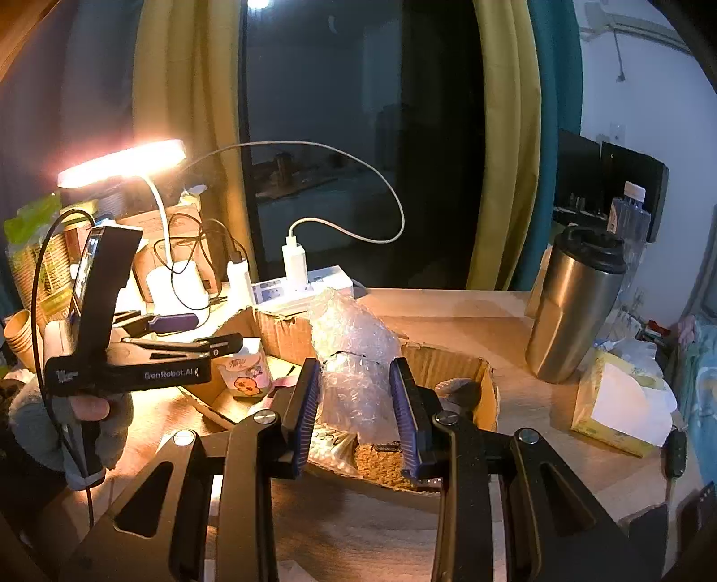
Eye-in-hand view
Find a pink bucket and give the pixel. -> I can't tell, because I don't see any pink bucket.
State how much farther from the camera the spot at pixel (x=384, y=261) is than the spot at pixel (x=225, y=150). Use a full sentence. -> Taking the spot at pixel (x=225, y=150) as the reference, the spot at pixel (x=384, y=261) is farther away by 43.8cm.
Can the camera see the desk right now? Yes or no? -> Yes.
